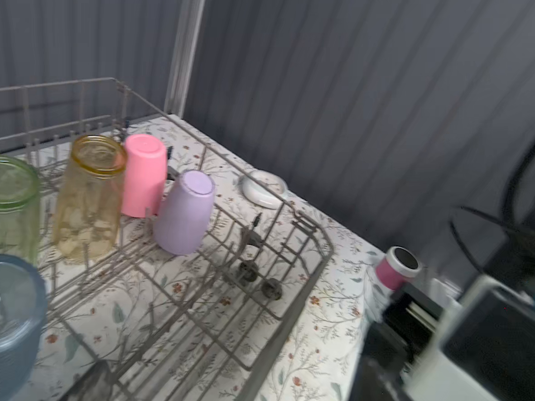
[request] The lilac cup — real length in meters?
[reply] Roughly 0.120 m
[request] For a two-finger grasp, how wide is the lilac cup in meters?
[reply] Roughly 0.072 m
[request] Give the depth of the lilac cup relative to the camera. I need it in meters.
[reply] Roughly 0.419 m
